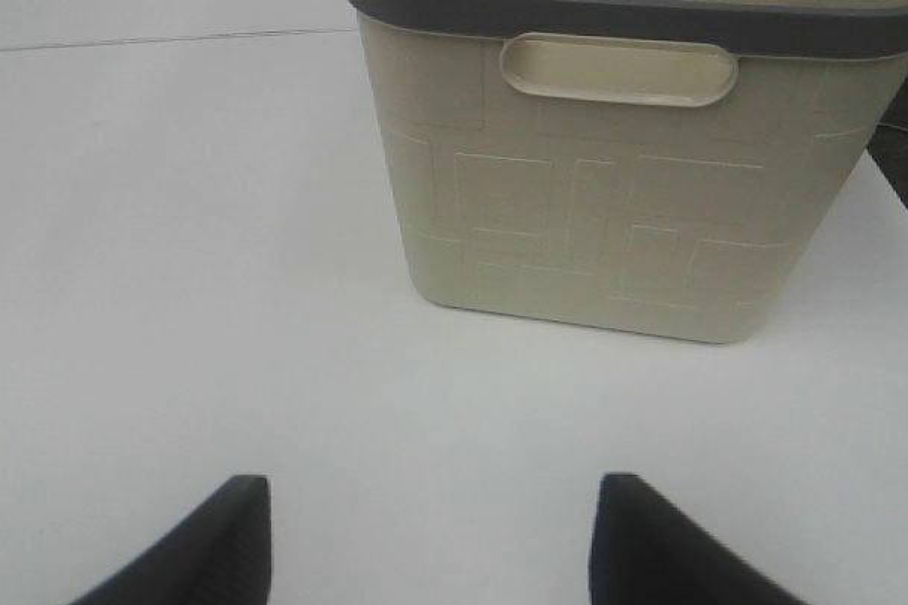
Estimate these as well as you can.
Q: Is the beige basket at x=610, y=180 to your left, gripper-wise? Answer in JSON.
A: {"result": false}
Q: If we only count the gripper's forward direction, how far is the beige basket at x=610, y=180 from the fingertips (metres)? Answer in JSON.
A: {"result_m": 0.251}
